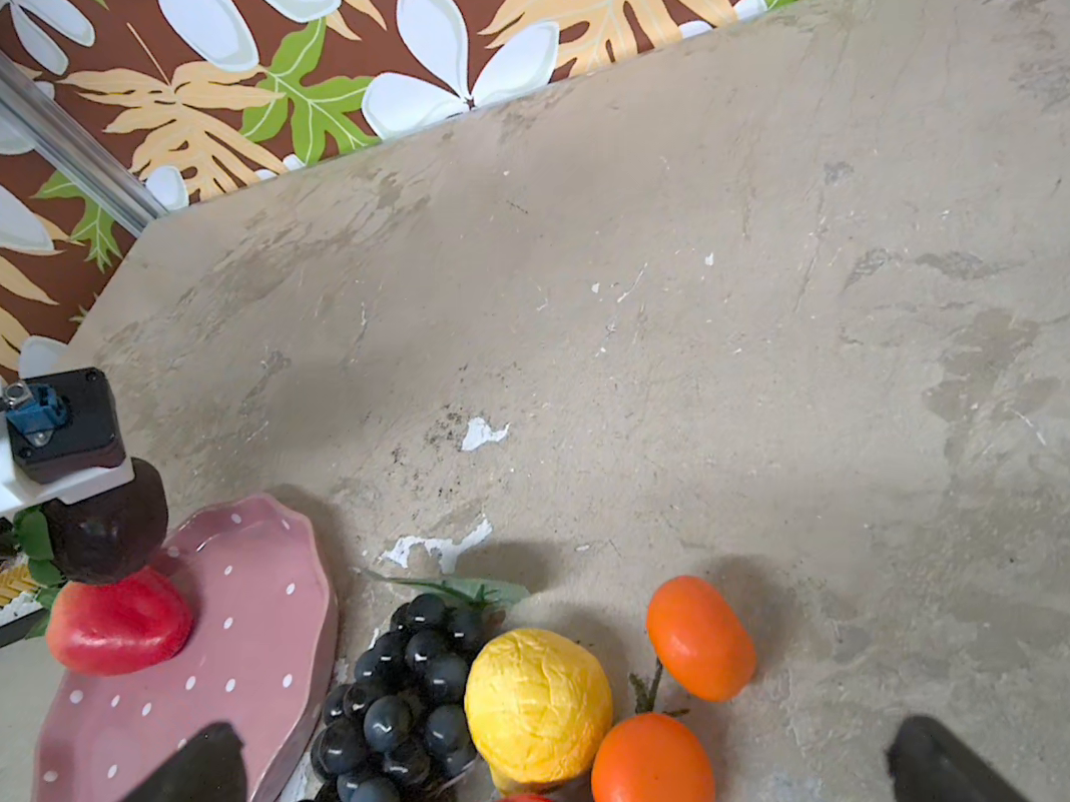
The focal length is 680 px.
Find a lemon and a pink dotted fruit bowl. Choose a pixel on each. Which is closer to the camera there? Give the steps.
Lemon: pixel (539, 707), depth ≈ 24.3 cm
Pink dotted fruit bowl: pixel (252, 665), depth ≈ 36.0 cm
Depths: 24.3 < 36.0
Closer to the camera: lemon
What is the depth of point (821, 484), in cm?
29.3
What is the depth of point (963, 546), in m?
0.258
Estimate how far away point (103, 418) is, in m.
0.256
